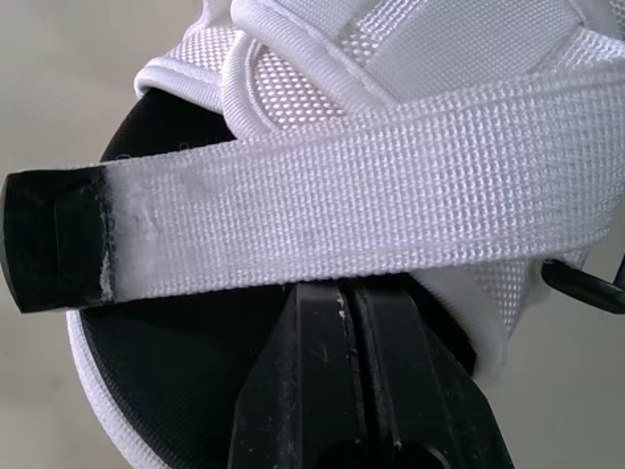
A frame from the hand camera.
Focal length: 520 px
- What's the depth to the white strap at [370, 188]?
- Somewhere near 8.3 cm.
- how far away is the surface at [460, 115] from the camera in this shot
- Roughly 7.8 cm.
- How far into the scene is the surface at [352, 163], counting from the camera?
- The depth is 8.3 cm.
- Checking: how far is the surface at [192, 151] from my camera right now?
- Looks like 8.8 cm.
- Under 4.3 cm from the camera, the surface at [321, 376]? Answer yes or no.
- no
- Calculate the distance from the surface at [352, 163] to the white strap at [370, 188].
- Around 0.5 cm, point to point.
